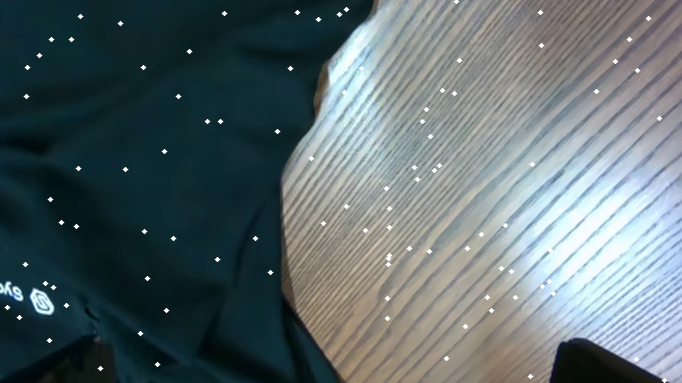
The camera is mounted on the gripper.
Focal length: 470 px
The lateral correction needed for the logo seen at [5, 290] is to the left.
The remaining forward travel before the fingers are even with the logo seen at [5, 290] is 22 centimetres.
